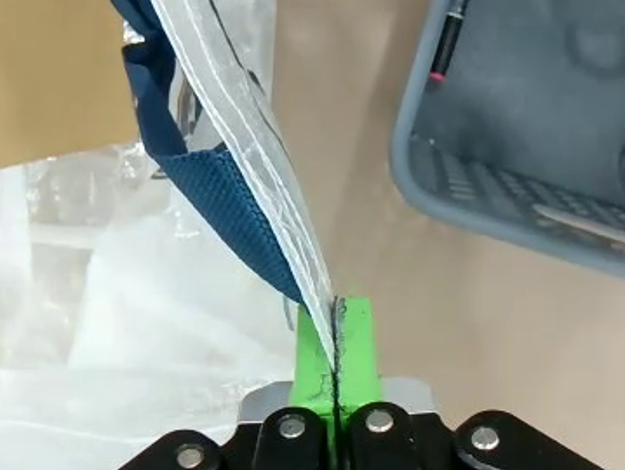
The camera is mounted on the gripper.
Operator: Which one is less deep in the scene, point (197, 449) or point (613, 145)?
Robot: Point (197, 449) sits closer.
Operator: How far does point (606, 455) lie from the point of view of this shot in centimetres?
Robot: It's roughly 37.4 centimeters from the lens.
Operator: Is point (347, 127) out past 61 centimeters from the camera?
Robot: no
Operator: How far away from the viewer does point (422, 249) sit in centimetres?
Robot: 34.9 centimeters from the camera.
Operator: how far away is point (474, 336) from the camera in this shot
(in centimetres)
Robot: 36.0 centimeters from the camera.
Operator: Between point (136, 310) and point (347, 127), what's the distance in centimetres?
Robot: It comes to 16.2 centimeters.
